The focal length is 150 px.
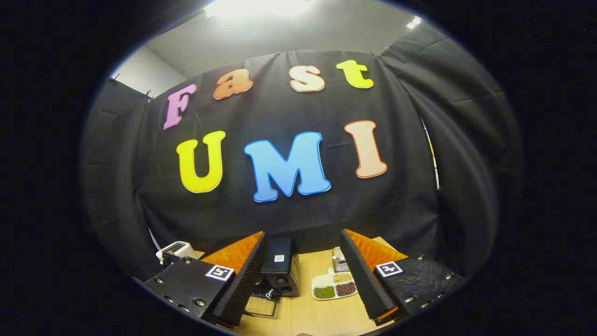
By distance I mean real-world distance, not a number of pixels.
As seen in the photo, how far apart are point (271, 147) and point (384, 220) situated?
0.710m

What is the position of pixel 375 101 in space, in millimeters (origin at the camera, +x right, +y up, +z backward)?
(424, 444, -667)

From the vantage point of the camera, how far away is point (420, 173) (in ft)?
2.062

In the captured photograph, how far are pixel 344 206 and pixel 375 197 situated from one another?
16.6 cm

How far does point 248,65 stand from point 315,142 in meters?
0.733

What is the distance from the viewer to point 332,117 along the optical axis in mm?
660

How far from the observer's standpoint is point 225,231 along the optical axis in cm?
66.3

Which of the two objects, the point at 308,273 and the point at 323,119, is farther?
the point at 323,119

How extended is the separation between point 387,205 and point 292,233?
510 mm

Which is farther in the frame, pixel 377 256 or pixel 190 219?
pixel 190 219

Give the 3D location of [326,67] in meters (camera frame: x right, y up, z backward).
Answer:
(0.160, 0.706, -0.679)

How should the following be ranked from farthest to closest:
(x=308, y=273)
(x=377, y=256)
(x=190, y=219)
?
(x=190, y=219)
(x=308, y=273)
(x=377, y=256)

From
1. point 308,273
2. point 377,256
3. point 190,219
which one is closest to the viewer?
point 377,256

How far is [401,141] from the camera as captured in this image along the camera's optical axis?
0.655m

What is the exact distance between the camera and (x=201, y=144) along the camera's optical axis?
0.642m

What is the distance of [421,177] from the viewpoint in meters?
0.627

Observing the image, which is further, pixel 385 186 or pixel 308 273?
pixel 385 186

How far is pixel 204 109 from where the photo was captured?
2.096ft

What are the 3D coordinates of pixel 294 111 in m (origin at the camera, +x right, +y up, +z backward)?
(-0.025, 0.320, -0.656)

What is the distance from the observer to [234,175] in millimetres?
655

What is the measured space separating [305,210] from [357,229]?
11.70 inches

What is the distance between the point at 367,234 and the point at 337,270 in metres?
0.307

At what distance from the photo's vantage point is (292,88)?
25.99 inches
